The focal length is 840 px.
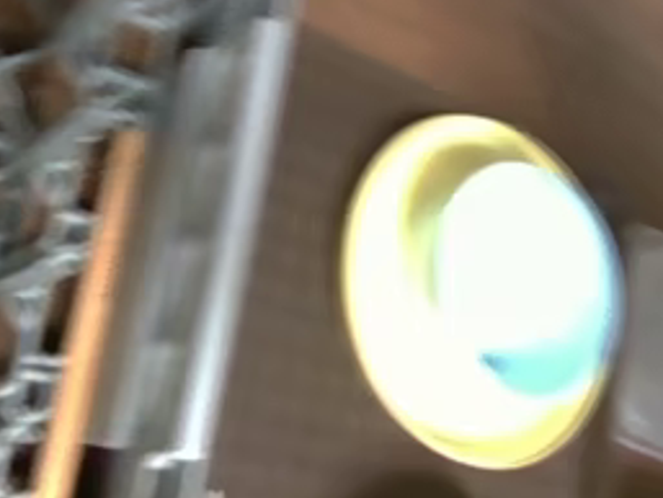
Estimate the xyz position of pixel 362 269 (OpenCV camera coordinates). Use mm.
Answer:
(14, 10, 426)

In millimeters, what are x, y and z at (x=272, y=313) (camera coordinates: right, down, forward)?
(-30, 31, 403)

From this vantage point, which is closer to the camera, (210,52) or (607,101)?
(210,52)

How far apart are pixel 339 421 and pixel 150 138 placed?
169 mm

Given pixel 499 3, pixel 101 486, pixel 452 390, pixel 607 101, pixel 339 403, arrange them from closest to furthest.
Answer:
pixel 101 486 → pixel 339 403 → pixel 452 390 → pixel 499 3 → pixel 607 101

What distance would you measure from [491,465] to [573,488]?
0.272 feet

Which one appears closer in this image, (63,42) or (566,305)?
(63,42)

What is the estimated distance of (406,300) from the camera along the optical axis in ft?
1.44

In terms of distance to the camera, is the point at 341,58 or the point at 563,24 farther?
the point at 563,24

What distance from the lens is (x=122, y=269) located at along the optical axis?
332 mm

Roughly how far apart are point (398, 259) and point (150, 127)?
0.508 ft

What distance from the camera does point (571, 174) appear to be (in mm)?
550

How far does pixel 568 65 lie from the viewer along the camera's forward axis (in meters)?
0.56

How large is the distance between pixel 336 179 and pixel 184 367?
188mm

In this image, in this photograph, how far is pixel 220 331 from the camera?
27.6cm

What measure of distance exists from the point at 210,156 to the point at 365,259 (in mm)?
134

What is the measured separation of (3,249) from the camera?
0.32 meters

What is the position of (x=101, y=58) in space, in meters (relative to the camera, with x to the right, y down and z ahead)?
(-0.100, -0.083, 0.355)

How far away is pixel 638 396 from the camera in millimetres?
534

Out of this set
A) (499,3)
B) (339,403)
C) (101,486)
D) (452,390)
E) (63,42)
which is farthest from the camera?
(499,3)

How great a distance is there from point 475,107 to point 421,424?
188mm

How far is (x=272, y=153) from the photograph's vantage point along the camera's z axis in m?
0.41

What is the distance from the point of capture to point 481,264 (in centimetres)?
45.0
